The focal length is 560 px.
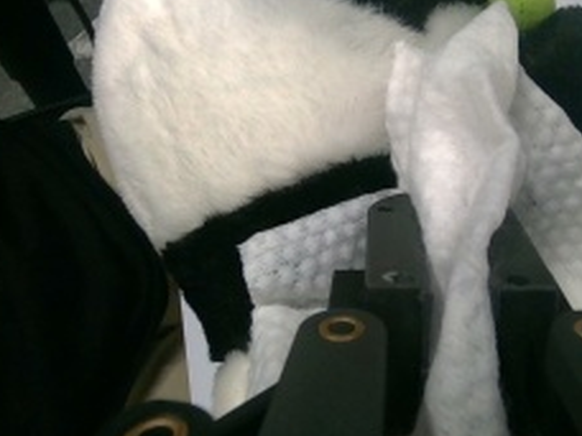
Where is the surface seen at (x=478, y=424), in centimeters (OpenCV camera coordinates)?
(2.6, 2.8, 7.4)

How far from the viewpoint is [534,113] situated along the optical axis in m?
0.096

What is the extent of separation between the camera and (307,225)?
12.3 centimetres

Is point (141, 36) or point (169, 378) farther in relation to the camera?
point (169, 378)

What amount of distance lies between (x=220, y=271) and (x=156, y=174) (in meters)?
0.032

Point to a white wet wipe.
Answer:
[465,149]

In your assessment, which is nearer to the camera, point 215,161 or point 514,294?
point 514,294

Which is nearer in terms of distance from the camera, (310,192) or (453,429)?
(453,429)

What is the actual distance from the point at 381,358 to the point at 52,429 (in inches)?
12.62

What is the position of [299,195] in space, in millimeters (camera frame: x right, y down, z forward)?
(3, -5, 131)

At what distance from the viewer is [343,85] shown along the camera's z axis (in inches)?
5.33

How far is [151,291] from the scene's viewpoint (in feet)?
1.269

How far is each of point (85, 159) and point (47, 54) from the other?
8.59 inches

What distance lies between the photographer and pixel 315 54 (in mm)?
137

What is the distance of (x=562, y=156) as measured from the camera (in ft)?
0.326

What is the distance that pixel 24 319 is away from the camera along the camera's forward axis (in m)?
0.344

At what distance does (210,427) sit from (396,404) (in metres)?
0.031

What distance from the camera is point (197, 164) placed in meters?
0.150
